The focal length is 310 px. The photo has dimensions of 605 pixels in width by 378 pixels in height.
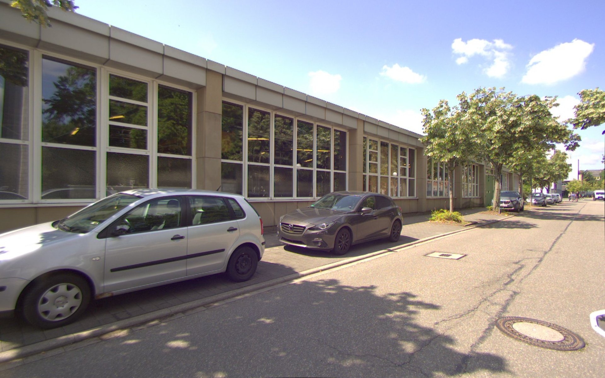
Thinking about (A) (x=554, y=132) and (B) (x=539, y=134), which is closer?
(A) (x=554, y=132)

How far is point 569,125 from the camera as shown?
18819 millimetres

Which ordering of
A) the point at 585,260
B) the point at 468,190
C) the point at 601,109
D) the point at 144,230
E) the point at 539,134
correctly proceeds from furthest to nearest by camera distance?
the point at 468,190 > the point at 539,134 > the point at 601,109 > the point at 585,260 > the point at 144,230

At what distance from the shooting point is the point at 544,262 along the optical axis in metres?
6.55

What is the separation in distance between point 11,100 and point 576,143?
33230mm

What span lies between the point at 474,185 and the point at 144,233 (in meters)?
32.8

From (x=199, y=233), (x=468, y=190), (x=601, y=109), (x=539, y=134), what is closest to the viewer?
(x=199, y=233)

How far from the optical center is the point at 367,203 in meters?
9.22

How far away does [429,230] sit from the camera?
1152cm

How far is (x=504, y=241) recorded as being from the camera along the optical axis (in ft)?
30.0

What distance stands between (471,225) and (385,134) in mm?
5903

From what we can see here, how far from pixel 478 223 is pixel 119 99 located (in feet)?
49.4

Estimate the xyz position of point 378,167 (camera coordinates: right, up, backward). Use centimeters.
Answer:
(395, 125, -1672)

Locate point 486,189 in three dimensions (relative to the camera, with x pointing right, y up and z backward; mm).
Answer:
(20171, 220, -34555)

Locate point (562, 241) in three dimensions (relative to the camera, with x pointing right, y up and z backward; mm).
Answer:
(7677, -1441, -9227)

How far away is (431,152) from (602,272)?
8.70 metres

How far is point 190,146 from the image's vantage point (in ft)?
29.1

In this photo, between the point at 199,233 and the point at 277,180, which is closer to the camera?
the point at 199,233

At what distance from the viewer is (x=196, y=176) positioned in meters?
8.78

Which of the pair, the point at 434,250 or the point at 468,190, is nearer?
the point at 434,250

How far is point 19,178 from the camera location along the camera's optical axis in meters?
6.24

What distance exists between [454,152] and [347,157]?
181 inches

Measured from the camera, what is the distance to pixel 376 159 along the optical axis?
54.8ft
